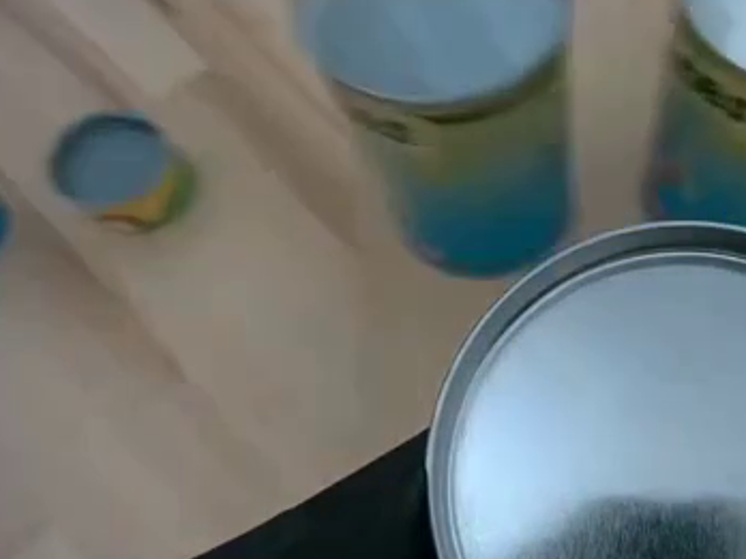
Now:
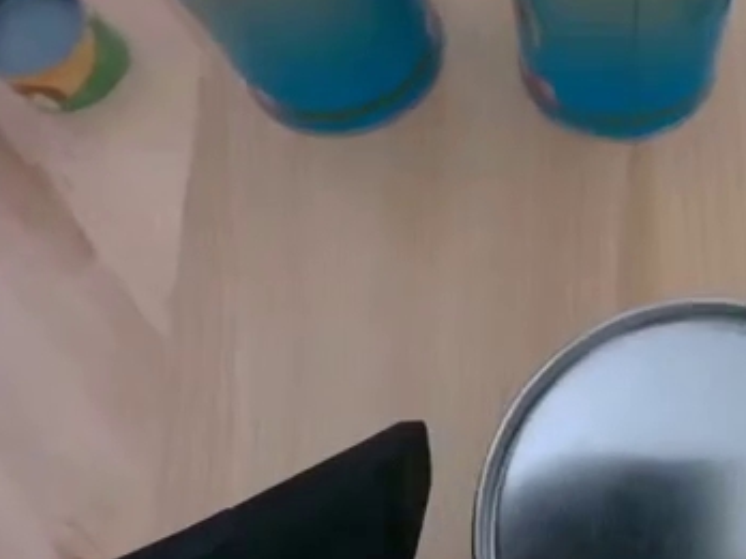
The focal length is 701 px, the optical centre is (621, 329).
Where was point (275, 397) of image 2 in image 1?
hidden
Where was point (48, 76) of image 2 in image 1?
[134, 206]
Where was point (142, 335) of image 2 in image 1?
[237, 450]
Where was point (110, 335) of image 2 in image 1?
[205, 452]
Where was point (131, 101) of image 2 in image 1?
[204, 221]
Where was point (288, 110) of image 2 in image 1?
[449, 259]
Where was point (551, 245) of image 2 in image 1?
hidden
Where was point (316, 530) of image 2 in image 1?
on the gripper
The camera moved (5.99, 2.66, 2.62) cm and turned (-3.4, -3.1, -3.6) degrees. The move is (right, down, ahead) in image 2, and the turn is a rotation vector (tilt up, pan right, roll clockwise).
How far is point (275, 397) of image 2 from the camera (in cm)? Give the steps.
In image 1: hidden, so can't triangulate
Depth ~ 20.2 cm
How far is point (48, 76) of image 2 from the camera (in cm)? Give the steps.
In image 1: (134, 206)
Lens distortion: too large to triangulate
Depth ~ 37.3 cm
